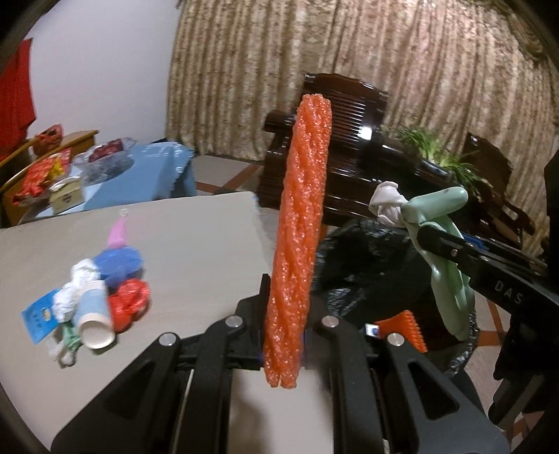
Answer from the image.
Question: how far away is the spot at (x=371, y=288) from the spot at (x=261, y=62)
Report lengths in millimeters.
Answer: The distance is about 2089 mm.

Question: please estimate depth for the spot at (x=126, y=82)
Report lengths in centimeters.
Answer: About 125.0 cm from the camera.

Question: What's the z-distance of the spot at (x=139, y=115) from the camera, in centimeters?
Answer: 162.0 cm.

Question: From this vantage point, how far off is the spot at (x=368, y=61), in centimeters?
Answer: The camera is 131.6 cm from the spot at (x=368, y=61).

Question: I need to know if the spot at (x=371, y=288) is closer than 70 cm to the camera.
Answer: yes

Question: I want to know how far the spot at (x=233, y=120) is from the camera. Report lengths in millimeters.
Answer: Maybe 1946 mm.

